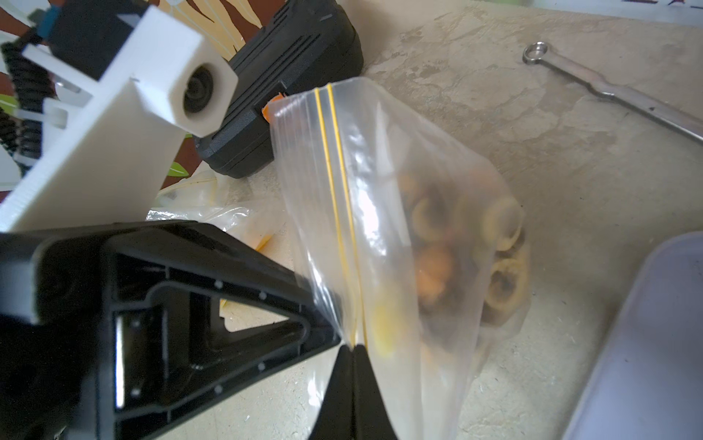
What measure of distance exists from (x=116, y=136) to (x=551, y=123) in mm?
283

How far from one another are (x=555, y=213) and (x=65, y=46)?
0.274m

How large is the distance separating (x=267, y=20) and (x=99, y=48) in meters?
0.465

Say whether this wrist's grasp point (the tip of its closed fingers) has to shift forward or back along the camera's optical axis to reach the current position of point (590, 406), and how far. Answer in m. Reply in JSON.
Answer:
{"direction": "forward", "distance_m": 0.052}

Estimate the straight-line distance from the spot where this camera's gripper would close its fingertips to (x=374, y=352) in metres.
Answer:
0.014

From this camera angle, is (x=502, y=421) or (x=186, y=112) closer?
(x=186, y=112)

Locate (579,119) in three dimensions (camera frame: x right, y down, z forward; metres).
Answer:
(0.186, -0.075, 0.200)

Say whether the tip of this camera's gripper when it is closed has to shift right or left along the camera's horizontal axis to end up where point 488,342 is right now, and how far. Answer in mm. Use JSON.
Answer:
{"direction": "right", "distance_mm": 101}

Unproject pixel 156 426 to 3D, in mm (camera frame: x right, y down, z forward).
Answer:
(-63, 63, 80)

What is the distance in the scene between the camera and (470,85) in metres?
0.252

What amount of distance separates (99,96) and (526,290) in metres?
0.246

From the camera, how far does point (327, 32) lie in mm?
274

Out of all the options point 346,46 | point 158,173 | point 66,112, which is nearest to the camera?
point 66,112

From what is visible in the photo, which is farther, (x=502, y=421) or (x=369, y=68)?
(x=369, y=68)

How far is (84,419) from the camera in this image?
0.076 m

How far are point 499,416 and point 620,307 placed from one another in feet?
0.332

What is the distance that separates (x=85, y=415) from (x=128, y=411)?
1.3cm

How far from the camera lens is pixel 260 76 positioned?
0.986ft

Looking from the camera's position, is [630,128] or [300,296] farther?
[630,128]

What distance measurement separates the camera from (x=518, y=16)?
253 mm

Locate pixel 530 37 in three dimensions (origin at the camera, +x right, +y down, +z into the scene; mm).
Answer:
(176, -165, 240)

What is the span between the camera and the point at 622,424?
14.0 cm

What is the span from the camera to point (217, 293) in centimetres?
8.6

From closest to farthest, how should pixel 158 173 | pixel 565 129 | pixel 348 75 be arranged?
pixel 158 173, pixel 565 129, pixel 348 75

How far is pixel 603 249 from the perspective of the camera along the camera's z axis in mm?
168

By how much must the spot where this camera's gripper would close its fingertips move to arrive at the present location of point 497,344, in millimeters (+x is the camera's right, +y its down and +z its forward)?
(105, 33, 82)

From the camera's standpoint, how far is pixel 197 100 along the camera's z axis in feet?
0.308
